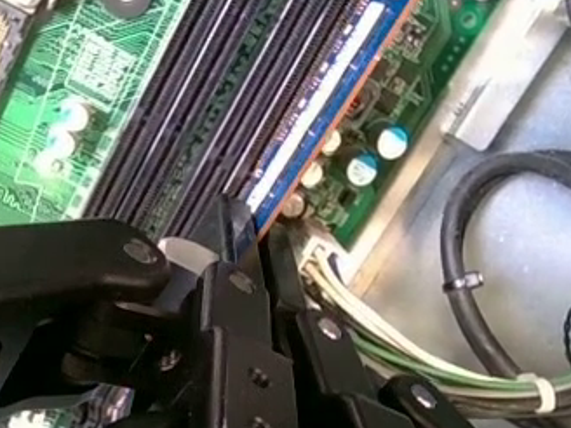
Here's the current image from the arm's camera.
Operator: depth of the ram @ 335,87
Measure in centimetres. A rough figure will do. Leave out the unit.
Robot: 16
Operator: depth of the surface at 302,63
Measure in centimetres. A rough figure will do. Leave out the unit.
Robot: 17
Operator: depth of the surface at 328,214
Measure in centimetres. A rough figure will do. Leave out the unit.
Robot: 19
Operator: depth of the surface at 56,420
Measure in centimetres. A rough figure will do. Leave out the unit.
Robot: 17
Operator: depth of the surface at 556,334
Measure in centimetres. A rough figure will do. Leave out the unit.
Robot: 22
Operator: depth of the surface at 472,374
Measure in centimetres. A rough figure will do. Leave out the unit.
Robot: 15
